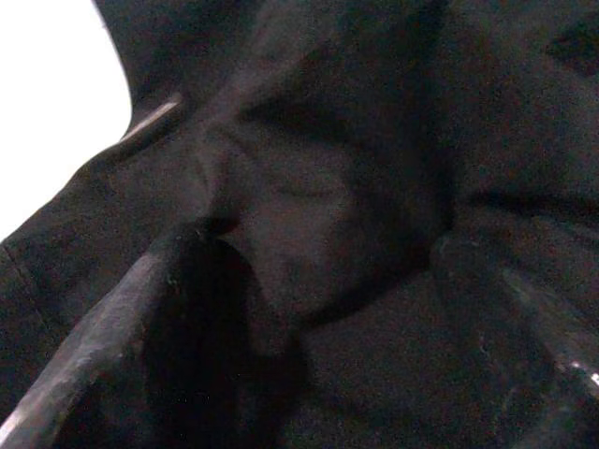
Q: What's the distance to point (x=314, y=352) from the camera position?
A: 8.8 cm
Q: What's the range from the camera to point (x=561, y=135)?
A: 9.0 cm
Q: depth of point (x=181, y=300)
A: 7.0 cm
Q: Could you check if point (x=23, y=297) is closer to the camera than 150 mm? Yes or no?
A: yes
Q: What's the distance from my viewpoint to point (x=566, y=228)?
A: 9.1 cm
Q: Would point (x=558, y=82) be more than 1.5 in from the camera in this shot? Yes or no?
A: yes
